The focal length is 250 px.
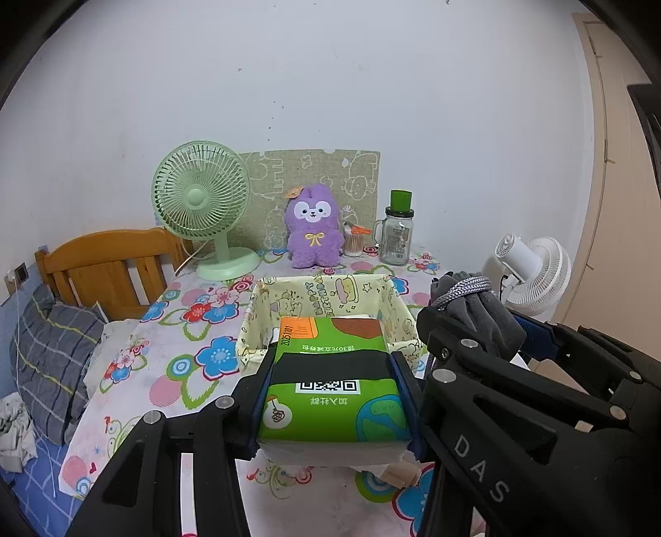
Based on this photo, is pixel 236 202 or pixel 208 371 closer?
pixel 208 371

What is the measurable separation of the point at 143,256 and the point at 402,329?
78.5 centimetres

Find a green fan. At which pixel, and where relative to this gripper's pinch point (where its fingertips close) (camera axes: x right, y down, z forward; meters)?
(202, 207), offset (-0.252, -0.192, 0.297)

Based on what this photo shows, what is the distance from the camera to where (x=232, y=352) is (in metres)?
0.359

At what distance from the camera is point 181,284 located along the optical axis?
53.6cm

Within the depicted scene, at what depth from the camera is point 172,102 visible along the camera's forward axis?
0.459m

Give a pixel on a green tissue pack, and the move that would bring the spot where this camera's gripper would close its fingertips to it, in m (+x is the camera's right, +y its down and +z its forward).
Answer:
(330, 380), offset (-0.001, -0.001, -0.040)

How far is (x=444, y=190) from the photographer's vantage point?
2.226 ft

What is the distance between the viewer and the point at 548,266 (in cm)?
57.6

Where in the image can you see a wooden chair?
(107,269)

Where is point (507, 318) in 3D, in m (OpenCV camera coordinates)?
(0.088, 0.015, 0.106)

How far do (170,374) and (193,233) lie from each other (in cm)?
29.5

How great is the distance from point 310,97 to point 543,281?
0.843 m

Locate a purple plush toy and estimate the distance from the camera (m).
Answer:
[314, 231], 0.585 m

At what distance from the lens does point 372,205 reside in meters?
0.688

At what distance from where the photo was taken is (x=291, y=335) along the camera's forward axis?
0.372 feet

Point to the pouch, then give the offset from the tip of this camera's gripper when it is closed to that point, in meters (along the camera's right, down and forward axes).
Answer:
(479, 306), offset (0.071, -0.026, -0.022)

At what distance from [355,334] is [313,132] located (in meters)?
0.629

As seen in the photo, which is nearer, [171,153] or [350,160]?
[171,153]

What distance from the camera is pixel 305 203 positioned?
601 mm

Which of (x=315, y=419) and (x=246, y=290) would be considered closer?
(x=315, y=419)

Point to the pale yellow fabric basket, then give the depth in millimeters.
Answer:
[289, 298], 367 millimeters

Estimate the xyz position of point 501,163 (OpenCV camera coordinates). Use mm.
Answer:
(560, -417, 634)
